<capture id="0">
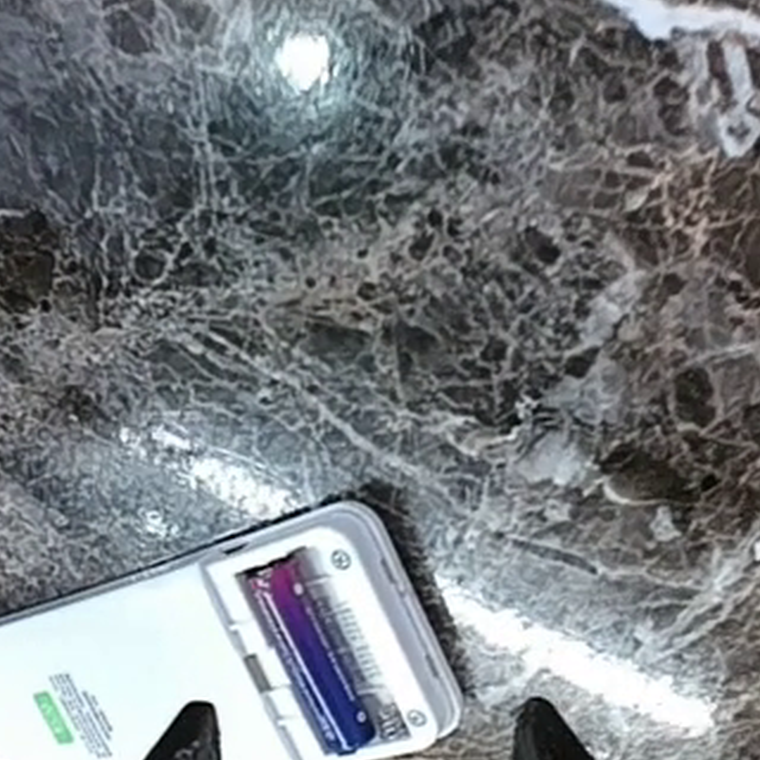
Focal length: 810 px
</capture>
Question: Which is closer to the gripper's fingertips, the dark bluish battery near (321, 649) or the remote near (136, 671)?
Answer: The dark bluish battery

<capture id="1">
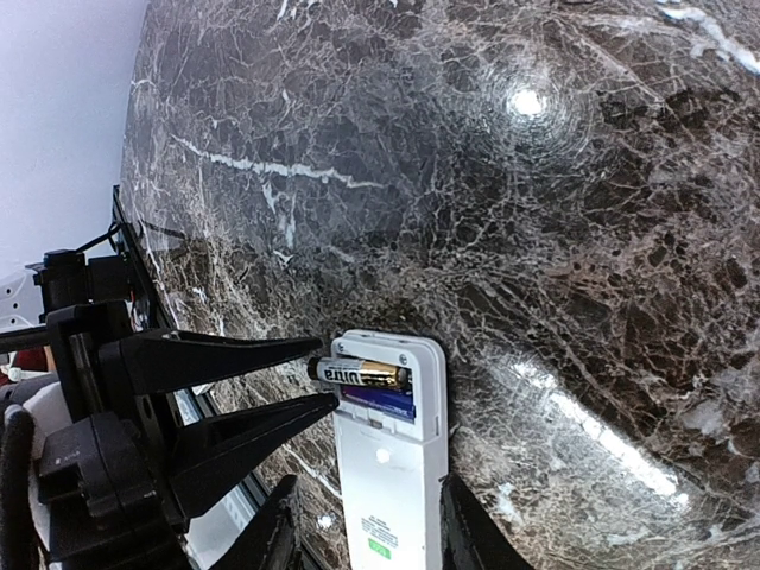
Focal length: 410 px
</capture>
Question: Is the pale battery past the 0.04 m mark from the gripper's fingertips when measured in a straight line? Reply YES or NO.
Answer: YES

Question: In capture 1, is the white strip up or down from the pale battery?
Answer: Up

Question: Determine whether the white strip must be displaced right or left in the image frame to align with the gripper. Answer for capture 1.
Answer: Right

